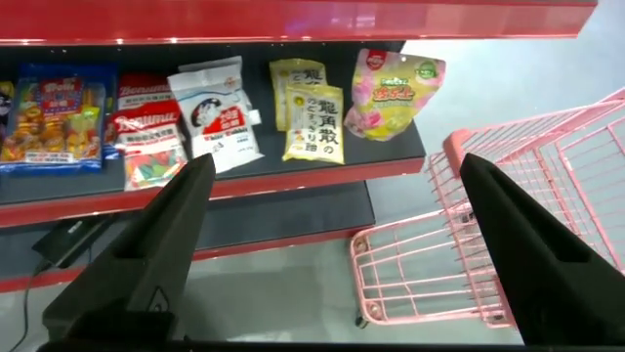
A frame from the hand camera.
quick check: pixel 356,203 or pixel 43,210 closer to cam?
pixel 43,210
Find the depth of pixel 491,66. No need to be exact. Don't use digits.
sixty-eight inches
What's the depth of pixel 451,287 in this frame? No need to be exact. Don't use digits.
forty-four inches
Depth reading at pixel 79,194? No need to be exact. Don't use digits.
twenty-three inches
camera to pixel 427,208 distance pls
No need to be exact. Don't use digits.
forty-nine inches
From where this photo was taken, how far away is pixel 292,290? No need to be exact. Don't use digits.
forty-two inches
Estimate the true distance between pixel 491,66 and pixel 292,290. No need to be exact. Don't use digits.
sixty-three inches
